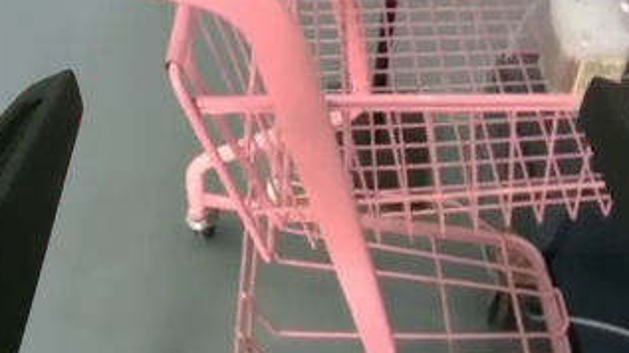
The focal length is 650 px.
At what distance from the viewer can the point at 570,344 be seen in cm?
101.6

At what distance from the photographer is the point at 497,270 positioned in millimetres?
1118

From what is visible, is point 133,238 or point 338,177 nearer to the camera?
point 338,177

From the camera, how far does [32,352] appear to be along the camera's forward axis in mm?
1053

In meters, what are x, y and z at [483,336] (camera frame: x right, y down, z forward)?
(0.260, 0.246, 1.049)

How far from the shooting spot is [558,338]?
98.1 cm

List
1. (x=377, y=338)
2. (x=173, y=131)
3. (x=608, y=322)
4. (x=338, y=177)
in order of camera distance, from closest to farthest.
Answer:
(x=338, y=177), (x=377, y=338), (x=608, y=322), (x=173, y=131)

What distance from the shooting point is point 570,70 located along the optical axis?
55.0 cm

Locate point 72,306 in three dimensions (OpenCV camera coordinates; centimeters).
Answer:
(-40.7, 21.7, 110.1)

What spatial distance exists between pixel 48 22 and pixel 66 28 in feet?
0.165

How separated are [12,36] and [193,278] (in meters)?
0.783

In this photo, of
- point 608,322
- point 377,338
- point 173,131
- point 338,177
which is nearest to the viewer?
point 338,177

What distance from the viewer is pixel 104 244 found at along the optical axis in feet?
3.829

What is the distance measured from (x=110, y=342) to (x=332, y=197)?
772mm

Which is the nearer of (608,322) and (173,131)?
(608,322)

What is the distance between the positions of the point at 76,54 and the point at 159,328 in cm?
70.5

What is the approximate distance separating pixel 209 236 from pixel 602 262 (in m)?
0.654

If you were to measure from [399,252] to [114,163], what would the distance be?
0.574m

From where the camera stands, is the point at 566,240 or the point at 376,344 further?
the point at 566,240

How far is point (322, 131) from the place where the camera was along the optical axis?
0.377 meters

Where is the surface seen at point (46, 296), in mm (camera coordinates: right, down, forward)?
(-454, 202, 1105)

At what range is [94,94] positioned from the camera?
4.530ft

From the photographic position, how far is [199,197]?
1.079 m
